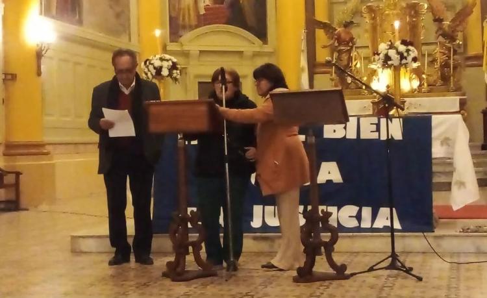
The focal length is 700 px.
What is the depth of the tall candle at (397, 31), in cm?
1020.3
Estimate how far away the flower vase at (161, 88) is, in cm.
993.4
